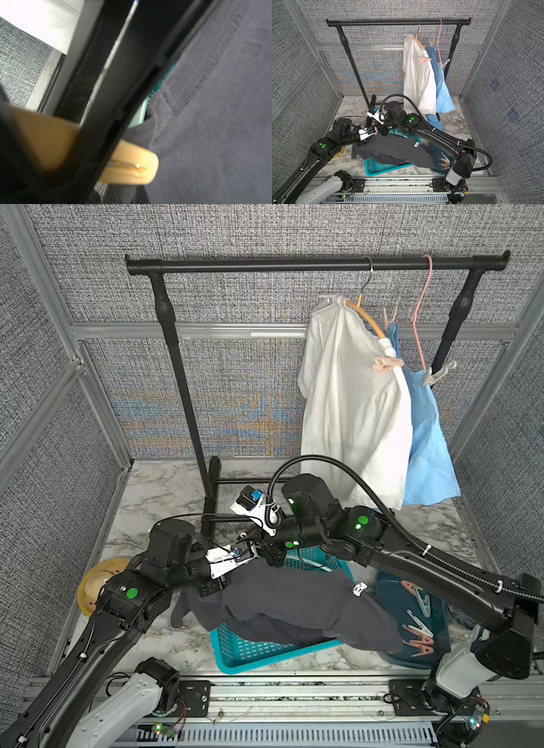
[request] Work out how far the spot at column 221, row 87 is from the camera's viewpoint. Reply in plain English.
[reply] It's roughly 10.2 centimetres from the lens.
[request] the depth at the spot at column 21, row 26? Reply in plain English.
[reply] Roughly 31.4 centimetres from the viewpoint.
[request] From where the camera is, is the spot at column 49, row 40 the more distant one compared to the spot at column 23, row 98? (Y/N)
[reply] N
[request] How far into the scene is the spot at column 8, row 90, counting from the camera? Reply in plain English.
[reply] The depth is 50.4 centimetres.
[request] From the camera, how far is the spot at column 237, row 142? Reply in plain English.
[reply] It's about 10.1 centimetres away.
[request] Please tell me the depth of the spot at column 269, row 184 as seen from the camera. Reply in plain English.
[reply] Looks like 9.5 centimetres.
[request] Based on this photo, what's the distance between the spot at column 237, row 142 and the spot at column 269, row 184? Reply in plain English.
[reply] 2.3 centimetres or so.
